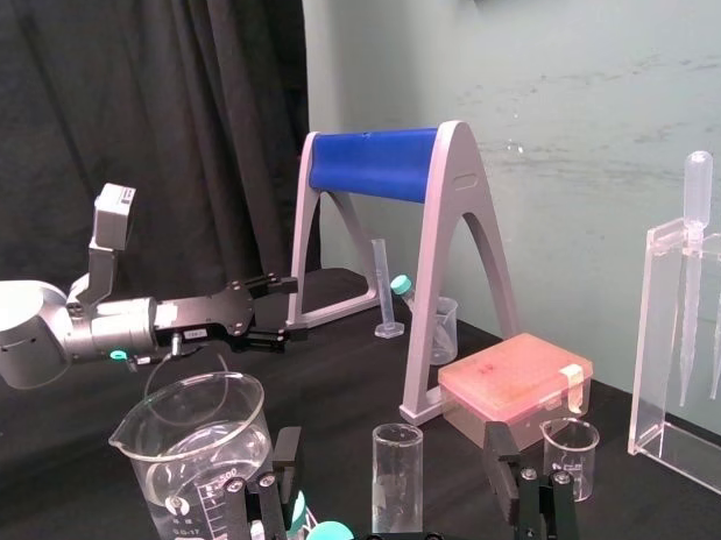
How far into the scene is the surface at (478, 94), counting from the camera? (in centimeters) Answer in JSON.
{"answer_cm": 85.9}
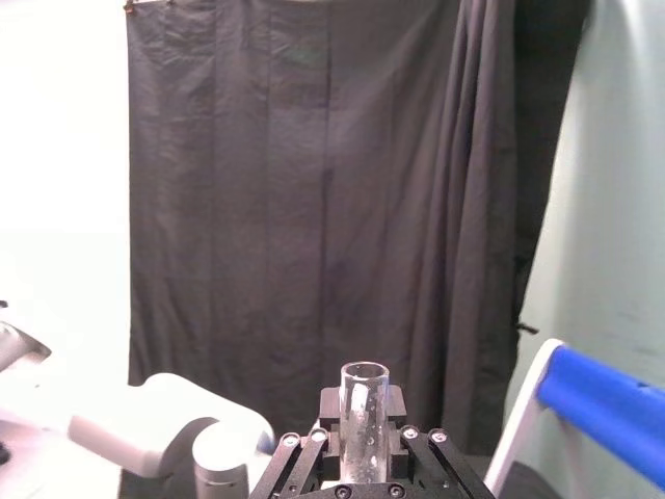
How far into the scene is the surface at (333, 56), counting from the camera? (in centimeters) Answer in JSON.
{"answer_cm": 120.9}
